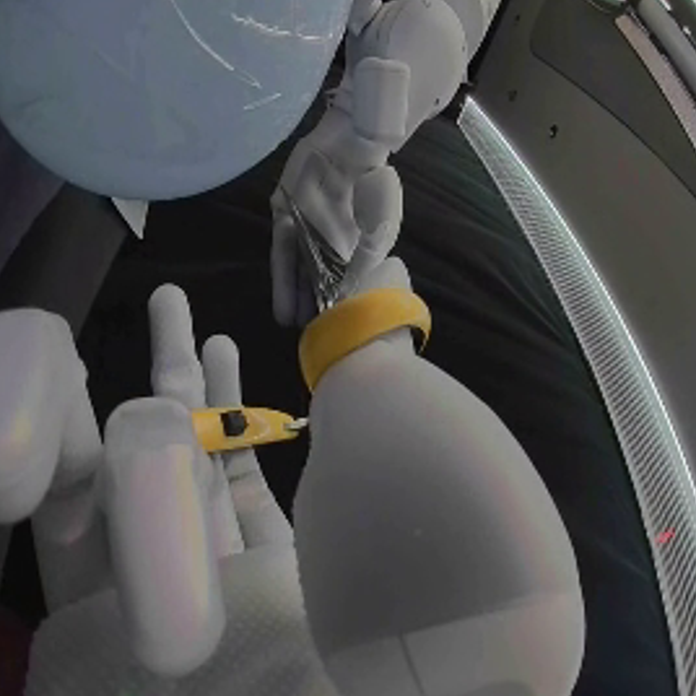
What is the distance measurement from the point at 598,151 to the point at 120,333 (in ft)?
6.612

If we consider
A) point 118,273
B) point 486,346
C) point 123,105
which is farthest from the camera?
point 486,346

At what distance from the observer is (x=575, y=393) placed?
1.238m

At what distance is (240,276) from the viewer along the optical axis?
32.45 inches

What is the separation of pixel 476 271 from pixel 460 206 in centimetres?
39.7

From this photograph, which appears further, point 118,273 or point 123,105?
point 118,273

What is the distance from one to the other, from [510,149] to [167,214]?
197.6cm

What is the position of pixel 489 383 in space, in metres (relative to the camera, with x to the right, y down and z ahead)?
(0.438, 0.082, 1.036)

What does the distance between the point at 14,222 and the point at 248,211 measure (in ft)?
2.757

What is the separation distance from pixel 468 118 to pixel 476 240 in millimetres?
1334

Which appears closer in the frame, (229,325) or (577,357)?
(229,325)

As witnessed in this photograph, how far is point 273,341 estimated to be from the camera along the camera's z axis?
30.34 inches

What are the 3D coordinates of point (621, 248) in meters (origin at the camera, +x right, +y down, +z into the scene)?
(1.224, -0.374, 1.289)

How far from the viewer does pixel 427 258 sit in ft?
4.028

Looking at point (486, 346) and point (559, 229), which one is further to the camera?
point (559, 229)

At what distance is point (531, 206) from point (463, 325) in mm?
1074

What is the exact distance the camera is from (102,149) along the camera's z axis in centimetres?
9.5

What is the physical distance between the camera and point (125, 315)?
65.6 centimetres

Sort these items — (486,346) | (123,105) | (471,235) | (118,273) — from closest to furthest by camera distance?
(123,105) → (118,273) → (486,346) → (471,235)

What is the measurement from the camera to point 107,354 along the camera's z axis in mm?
598

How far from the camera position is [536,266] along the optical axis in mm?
1656

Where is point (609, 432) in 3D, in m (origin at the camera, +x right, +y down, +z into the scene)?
(1.088, 0.257, 1.217)

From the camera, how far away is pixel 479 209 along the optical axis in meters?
1.688
